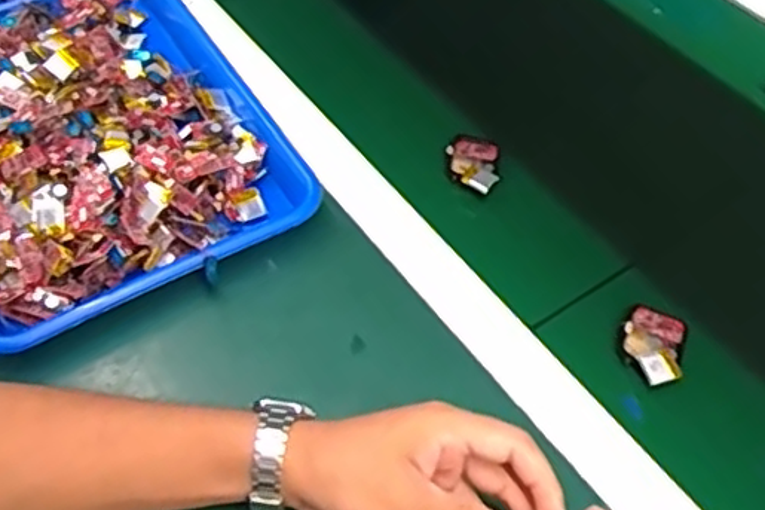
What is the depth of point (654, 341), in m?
0.521
